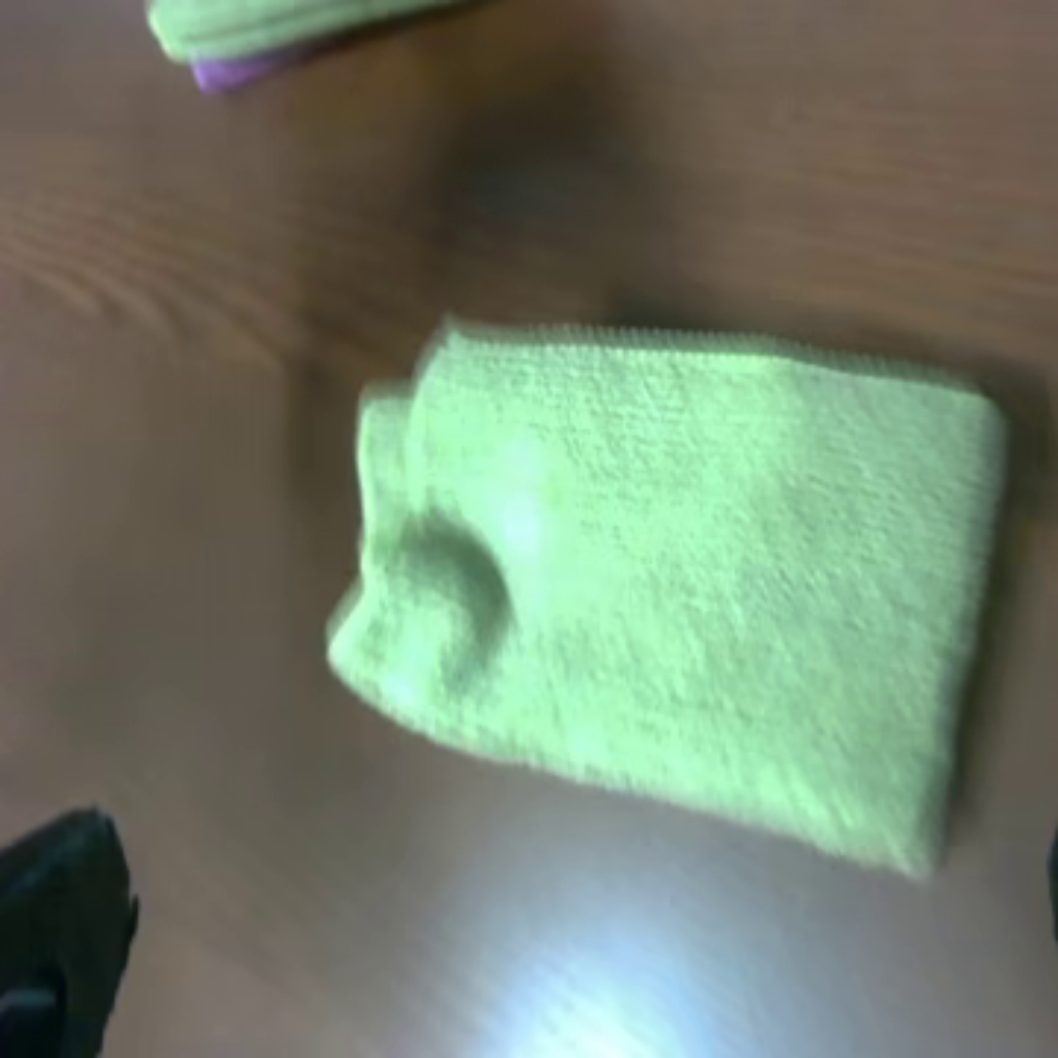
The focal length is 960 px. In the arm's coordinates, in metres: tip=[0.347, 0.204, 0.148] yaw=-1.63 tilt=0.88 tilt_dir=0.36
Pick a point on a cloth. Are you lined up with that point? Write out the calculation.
Cloth: at (665, 603)
Going straight down, the gripper lands at: (860, 874)
Gap right in the image ≈ -0.030 m
Gap up in the image ≈ 0.059 m
Image right, in the arm's axes = (cos(yaw), sin(yaw)) = (cos(-1.63), sin(-1.63)) = (-0.059, -0.998)
Image up, in the arm's axes = (-sin(yaw), cos(yaw)) = (0.998, -0.059)
Move = gap right · image right + gap up · image up = -0.030 · (-0.059, -0.998) + 0.059 · (0.998, -0.059) = (0.061, 0.026) m
Target = tip + move = (0.347, 0.204) + (0.061, 0.026) = (0.408, 0.230) m
Distance to move = √(0.061² + 0.026²) = 0.066 m
Lined up (within 0.02 m)? 0.066 ≥ 0.02, so no
